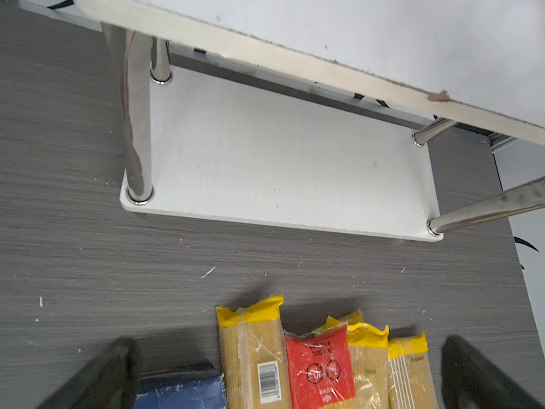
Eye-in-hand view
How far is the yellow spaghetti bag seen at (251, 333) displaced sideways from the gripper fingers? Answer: 4.0 centimetres left
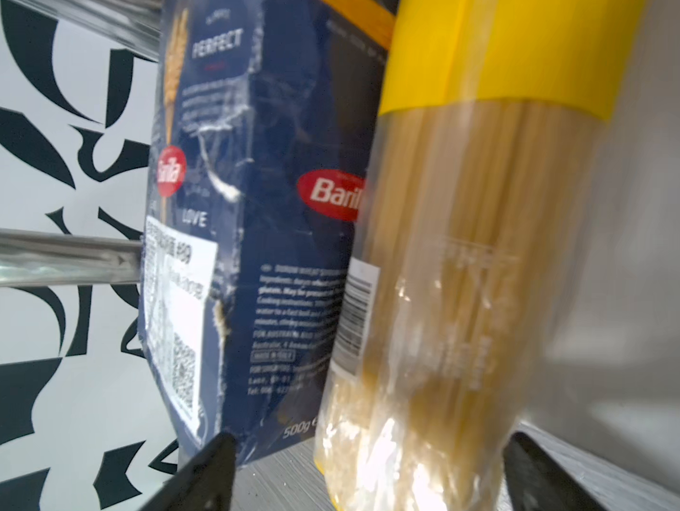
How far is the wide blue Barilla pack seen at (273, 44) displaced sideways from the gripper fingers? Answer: 3.1 centimetres left
